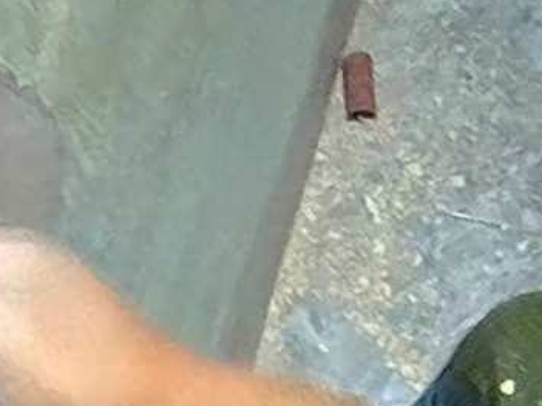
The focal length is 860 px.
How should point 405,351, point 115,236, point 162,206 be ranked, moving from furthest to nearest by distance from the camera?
1. point 405,351
2. point 162,206
3. point 115,236

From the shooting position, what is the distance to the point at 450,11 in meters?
1.400

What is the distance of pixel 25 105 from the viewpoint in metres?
0.422

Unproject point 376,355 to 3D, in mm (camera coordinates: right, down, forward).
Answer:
(146, 212, 1194)

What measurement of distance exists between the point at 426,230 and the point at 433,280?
0.078 meters

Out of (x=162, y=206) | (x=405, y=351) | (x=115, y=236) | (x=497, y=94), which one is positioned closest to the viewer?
(x=115, y=236)

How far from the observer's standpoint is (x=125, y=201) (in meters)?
0.585

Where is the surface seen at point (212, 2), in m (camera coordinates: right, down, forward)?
(-0.043, -0.150, 0.651)

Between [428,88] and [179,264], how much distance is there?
0.737 m

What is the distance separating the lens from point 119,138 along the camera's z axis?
55.2cm

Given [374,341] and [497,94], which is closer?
[374,341]

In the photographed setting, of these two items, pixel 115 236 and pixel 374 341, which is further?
pixel 374 341

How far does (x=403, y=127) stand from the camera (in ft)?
4.358

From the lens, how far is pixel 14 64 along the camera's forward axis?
40.5 cm

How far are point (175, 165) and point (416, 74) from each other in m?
0.769

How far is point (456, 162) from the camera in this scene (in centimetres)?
130.7

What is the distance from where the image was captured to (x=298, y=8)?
3.393 feet

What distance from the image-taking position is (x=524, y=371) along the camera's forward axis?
22.47 inches

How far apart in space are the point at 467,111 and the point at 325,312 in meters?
0.391

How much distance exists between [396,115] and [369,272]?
0.260m

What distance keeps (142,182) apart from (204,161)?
0.449 feet

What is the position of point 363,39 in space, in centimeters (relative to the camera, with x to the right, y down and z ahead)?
(14.8, -26.2, 136.2)
